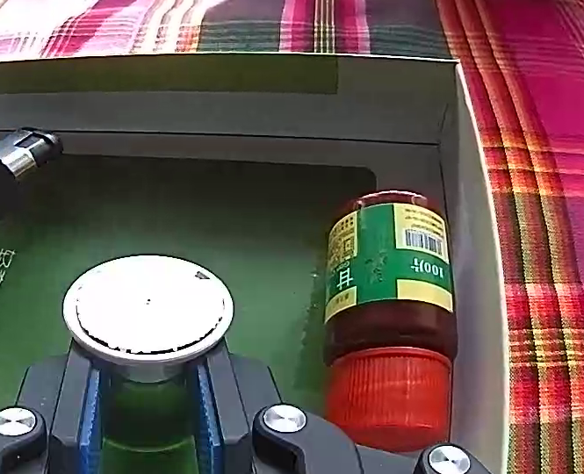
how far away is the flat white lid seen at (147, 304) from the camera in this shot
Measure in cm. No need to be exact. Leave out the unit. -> 11
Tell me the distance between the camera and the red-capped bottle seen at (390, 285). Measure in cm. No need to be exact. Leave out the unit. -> 12
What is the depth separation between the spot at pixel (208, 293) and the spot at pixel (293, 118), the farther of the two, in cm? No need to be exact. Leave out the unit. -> 6
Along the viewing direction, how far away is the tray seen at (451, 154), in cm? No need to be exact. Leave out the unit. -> 16
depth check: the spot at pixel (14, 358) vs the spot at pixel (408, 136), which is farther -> spot at pixel (408, 136)
